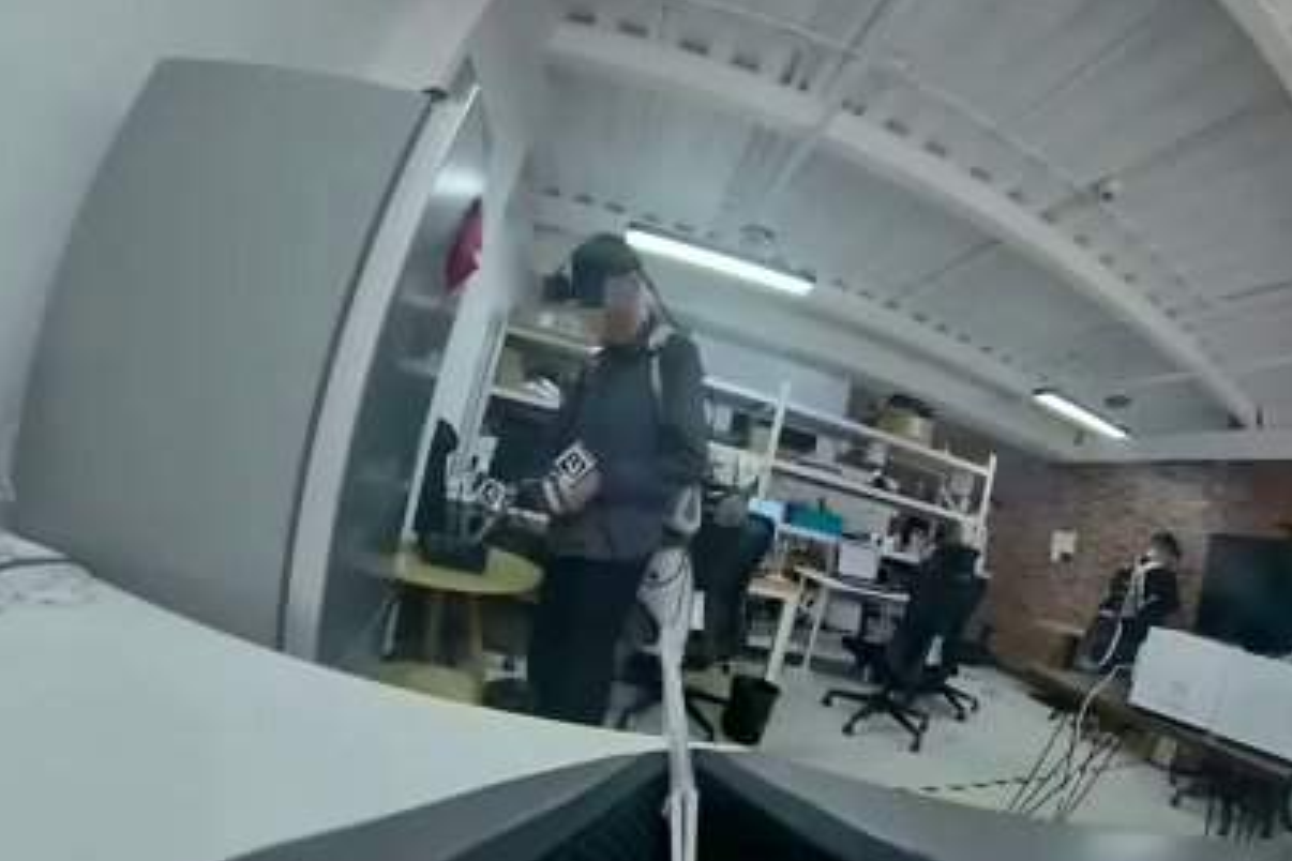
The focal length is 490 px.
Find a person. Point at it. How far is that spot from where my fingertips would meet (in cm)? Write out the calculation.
Where the fingertips would meet: at (724, 727), depth ≈ 11.0 cm
Person: at (618, 451), depth ≈ 122.7 cm
Forward = object depth - fingertip depth = 122.7 - 11.0 = 111.7 cm
Right of the fingertips ≈ -19.1 cm
Down from the fingertips ≈ -18.4 cm
Straight-line distance = √(forward² + right² + down²) = √(111.7² + (-19.1)² + (-18.4)²) = 114.8 cm
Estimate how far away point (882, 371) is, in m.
4.133
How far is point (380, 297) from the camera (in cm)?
52.6
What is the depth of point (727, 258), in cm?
276.0
